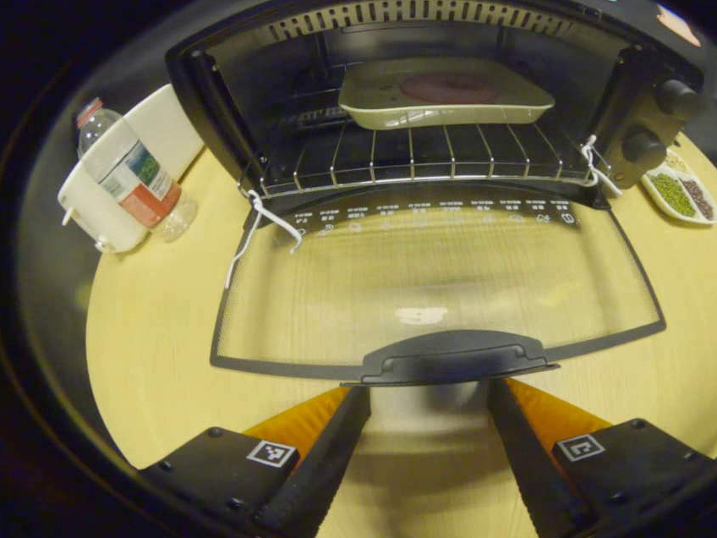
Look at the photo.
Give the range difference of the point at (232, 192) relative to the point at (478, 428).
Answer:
165 mm
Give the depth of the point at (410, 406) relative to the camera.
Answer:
141 mm
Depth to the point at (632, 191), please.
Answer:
157 mm
